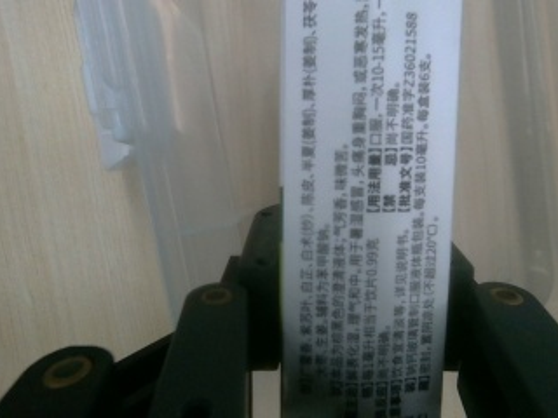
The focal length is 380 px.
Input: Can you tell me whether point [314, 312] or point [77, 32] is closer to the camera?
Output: point [314, 312]
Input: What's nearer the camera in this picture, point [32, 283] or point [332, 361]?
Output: point [332, 361]
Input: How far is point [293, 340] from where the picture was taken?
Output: roughly 6.9 cm
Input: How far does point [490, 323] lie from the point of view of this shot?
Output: roughly 6.3 cm
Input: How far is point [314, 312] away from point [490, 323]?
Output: roughly 3.1 cm
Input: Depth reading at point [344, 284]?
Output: roughly 6.7 cm
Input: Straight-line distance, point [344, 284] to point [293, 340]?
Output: roughly 1.4 cm
